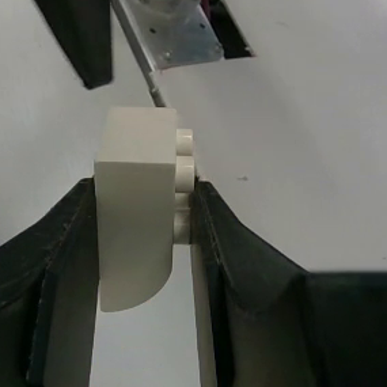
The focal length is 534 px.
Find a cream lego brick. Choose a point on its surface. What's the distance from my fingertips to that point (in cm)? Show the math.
Where the fingertips would meet: at (145, 195), depth ≈ 14.9 cm
Cream lego brick: at (135, 197), depth ≈ 12.9 cm
Forward = object depth − fingertip depth = 12.9 − 14.9 = -2.0 cm
Right of the fingertips ≈ -0.2 cm
Down from the fingertips ≈ -0.2 cm
Straight-line distance = √(forward² + right² + down²) = √((-2.0)² + (-0.2)² + (-0.2)²) = 2.0 cm
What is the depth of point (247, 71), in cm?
54.2
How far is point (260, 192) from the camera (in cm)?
47.2
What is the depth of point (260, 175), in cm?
48.1
